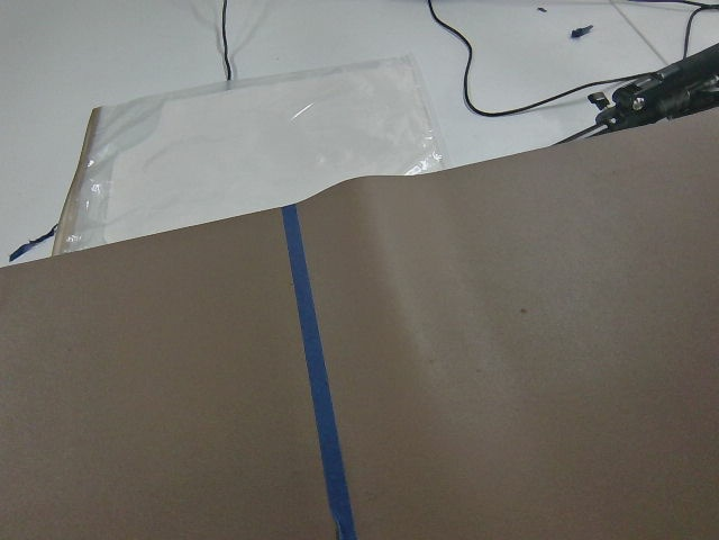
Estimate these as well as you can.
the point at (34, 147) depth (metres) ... 0.577
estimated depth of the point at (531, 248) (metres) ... 0.319
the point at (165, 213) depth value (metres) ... 0.503
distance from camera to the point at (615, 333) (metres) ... 0.285
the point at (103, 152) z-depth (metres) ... 0.558
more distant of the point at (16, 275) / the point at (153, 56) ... point at (153, 56)
